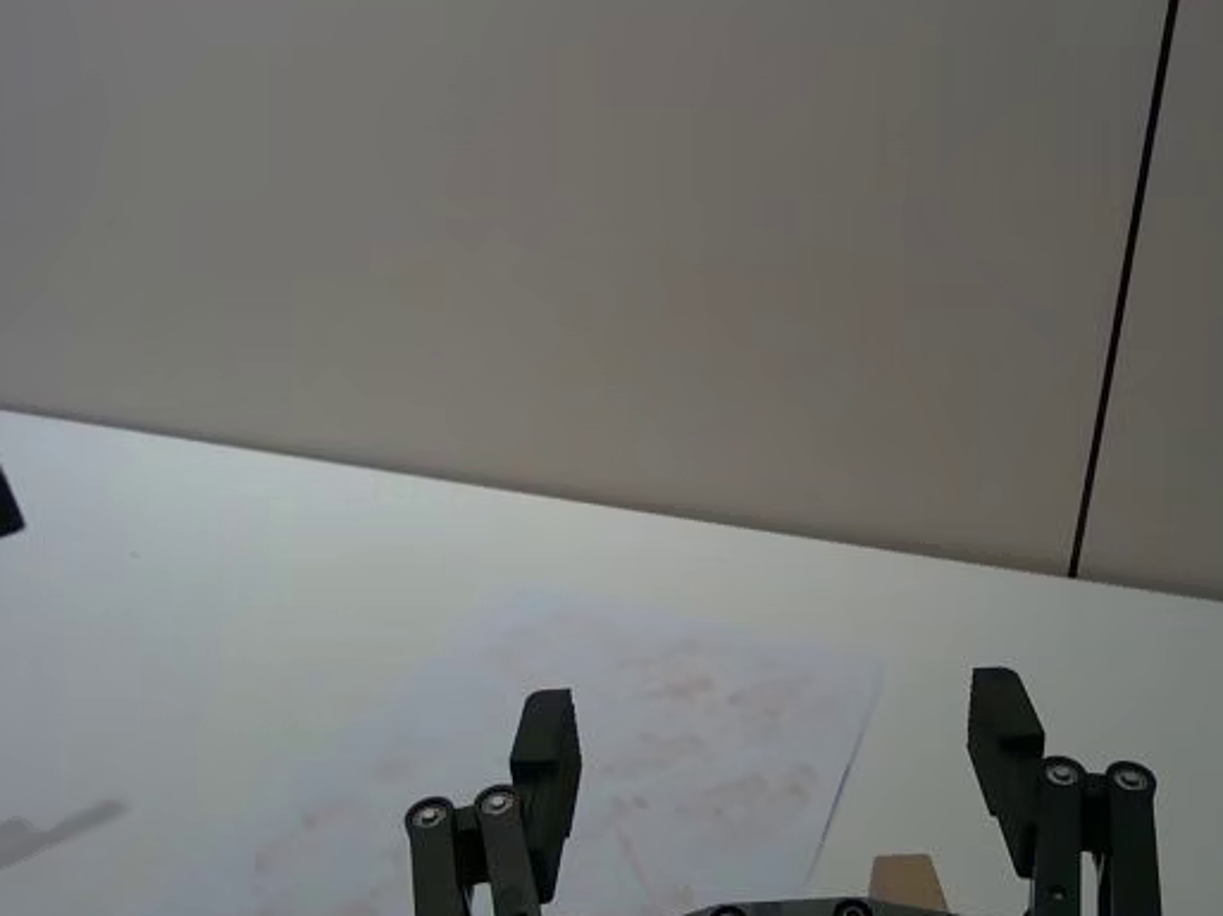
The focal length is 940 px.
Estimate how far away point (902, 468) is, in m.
0.536
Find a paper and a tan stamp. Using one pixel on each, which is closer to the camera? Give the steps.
Paper: pixel (678, 681), depth ~ 43.7 cm
Tan stamp: pixel (909, 876), depth ~ 28.7 cm
Depths: 28.7 < 43.7
Closer: tan stamp
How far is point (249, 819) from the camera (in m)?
0.352
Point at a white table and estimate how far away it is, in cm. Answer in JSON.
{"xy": [206, 561], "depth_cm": 52.1}
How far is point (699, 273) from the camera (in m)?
0.520
